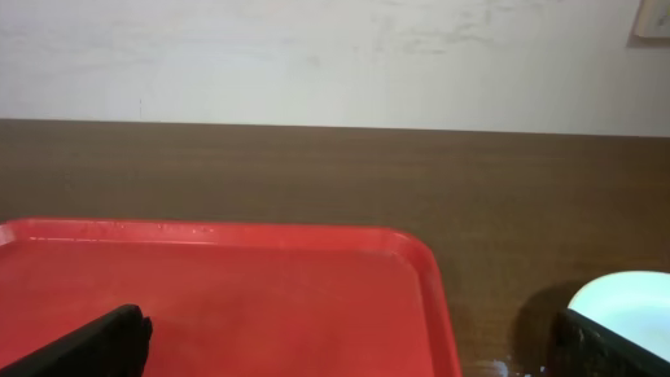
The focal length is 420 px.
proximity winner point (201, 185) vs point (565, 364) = Point (565, 364).
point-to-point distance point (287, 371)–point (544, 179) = 37cm.
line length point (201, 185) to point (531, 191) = 37cm.
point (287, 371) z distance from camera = 27cm.
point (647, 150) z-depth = 55cm.
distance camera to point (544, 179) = 48cm.
